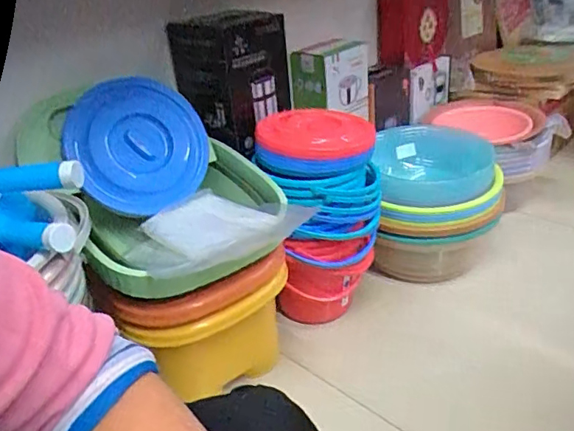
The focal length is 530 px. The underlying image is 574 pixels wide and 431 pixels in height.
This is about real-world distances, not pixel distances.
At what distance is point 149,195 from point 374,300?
601 millimetres

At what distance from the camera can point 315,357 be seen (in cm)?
117.8

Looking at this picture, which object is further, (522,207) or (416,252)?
(522,207)

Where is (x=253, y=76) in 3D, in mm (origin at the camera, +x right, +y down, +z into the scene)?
(-67, -273, 1038)

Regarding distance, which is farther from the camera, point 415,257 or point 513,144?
point 513,144

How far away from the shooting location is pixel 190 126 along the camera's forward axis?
982mm

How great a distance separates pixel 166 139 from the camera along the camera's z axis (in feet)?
3.186

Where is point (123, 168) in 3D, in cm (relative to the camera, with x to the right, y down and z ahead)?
(-29.4, -8.4, 94.9)

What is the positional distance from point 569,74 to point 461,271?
72.1 cm

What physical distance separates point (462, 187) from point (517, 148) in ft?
1.069

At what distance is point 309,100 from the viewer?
4.352 ft

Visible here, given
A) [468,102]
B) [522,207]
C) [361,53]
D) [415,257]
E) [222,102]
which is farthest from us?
[468,102]

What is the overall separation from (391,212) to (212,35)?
533mm

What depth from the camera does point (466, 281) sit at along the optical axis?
1306 millimetres

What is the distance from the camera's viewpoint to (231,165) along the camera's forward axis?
100.7cm

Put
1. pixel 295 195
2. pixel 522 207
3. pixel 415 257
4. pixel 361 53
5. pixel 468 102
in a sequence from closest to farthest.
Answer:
pixel 295 195 < pixel 415 257 < pixel 361 53 < pixel 522 207 < pixel 468 102

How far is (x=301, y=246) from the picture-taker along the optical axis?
1008mm

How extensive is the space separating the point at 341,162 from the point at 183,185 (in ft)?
0.977

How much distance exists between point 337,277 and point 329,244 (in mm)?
72

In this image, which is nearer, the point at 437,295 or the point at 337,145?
the point at 337,145

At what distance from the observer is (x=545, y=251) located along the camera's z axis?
1396 mm

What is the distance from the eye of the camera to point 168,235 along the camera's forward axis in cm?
87.1

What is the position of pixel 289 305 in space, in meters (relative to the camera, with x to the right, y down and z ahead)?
(0.007, 0.197, 1.158)
